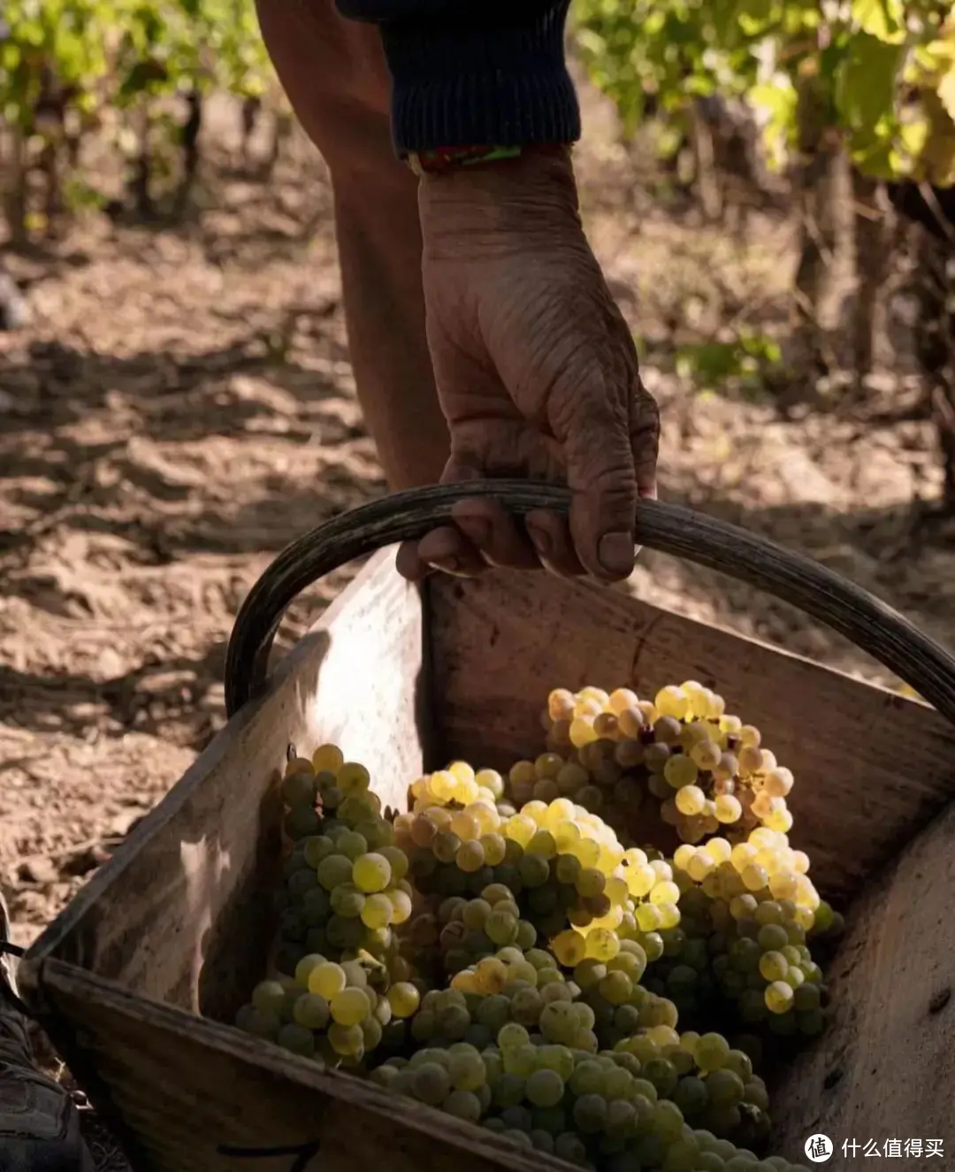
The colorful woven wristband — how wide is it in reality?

8 millimetres

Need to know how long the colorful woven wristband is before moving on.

70 millimetres

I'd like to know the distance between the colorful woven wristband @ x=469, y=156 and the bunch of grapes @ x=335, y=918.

337 millimetres

